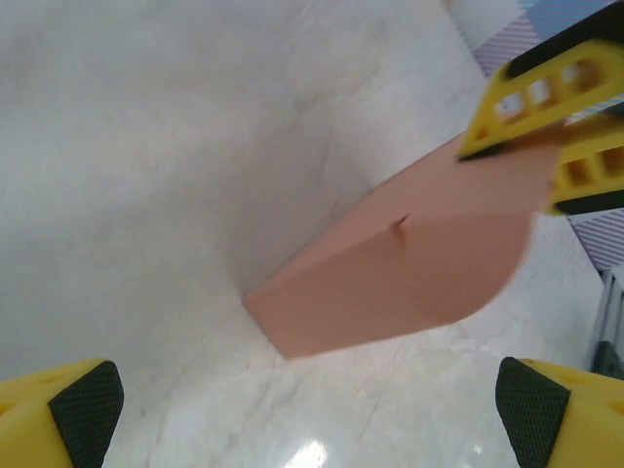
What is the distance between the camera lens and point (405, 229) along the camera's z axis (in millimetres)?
122

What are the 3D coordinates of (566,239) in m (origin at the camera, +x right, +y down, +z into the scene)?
(0.384, 0.006, 0.560)

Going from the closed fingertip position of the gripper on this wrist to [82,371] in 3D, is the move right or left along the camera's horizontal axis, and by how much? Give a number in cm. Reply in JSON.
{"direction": "left", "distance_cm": 4.8}

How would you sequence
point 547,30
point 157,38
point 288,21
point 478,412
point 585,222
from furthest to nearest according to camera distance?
point 585,222
point 547,30
point 288,21
point 478,412
point 157,38

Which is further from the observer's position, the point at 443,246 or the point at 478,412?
the point at 478,412

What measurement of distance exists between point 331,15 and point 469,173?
0.294m

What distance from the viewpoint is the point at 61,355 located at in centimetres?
14.1

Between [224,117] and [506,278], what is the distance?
0.612ft

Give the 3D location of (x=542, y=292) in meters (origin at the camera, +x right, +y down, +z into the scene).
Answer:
(0.269, 0.066, 0.433)

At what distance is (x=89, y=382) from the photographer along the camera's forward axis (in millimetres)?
81

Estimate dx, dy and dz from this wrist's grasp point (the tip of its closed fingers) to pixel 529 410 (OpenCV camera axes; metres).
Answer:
(0.047, 0.002, -0.012)

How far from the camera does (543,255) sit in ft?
1.562

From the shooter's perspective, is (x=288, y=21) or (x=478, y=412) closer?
(x=478, y=412)

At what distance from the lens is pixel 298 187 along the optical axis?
252 mm

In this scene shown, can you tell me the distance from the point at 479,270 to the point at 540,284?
15.68 inches

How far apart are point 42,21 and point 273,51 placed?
0.151 meters

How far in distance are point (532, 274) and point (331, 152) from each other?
0.995ft

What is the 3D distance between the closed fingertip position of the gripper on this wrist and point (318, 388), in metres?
0.121

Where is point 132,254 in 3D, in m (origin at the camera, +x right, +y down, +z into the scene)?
(-0.078, 0.009, 0.170)

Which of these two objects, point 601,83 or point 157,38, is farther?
point 157,38

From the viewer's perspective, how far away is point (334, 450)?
196 mm

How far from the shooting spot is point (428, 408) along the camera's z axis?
0.251 meters

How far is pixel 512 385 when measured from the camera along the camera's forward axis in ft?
0.286

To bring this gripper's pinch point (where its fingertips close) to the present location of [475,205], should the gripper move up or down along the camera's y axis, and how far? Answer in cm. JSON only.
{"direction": "up", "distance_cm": 4.4}

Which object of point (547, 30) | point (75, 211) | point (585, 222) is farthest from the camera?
point (585, 222)

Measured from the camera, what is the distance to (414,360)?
259 mm

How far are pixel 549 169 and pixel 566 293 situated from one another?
0.451m
